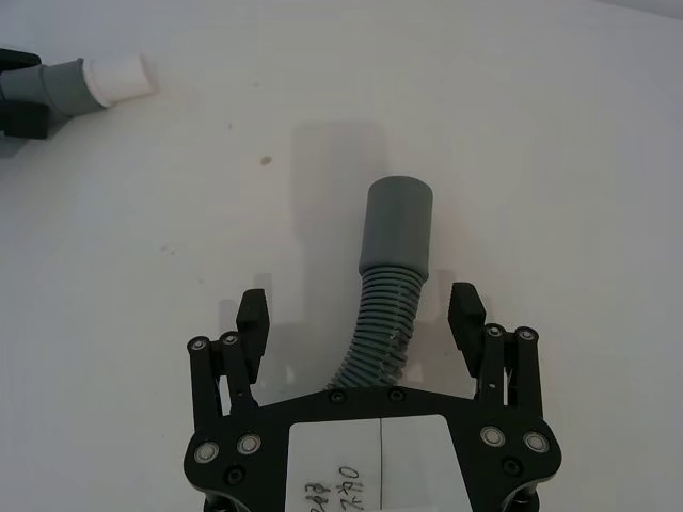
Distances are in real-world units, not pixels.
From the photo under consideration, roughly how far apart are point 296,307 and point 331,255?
0.084 ft

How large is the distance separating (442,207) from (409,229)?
36mm

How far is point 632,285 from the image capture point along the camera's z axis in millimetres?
162

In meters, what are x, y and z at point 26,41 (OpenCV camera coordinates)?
(-0.166, -0.112, 0.217)

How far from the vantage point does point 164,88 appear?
20.3 cm

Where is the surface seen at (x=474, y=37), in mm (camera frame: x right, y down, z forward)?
(64, -106, 202)

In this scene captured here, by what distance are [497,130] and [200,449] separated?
0.552 ft

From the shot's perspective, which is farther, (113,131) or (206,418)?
(113,131)

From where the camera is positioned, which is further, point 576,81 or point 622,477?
point 576,81

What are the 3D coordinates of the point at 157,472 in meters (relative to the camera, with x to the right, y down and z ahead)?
(-0.067, 0.078, 0.150)

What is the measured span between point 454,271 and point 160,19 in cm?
19.7

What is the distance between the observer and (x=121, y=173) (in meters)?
0.190

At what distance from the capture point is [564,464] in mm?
143

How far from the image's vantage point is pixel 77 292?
173 mm

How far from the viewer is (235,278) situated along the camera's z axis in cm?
17.1

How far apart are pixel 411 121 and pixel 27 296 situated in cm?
18.1

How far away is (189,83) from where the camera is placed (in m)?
0.203

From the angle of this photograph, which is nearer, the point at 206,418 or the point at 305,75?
the point at 206,418

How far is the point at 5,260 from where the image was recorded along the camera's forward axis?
0.179 meters

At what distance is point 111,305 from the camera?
170 mm

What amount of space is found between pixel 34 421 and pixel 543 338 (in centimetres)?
19.5
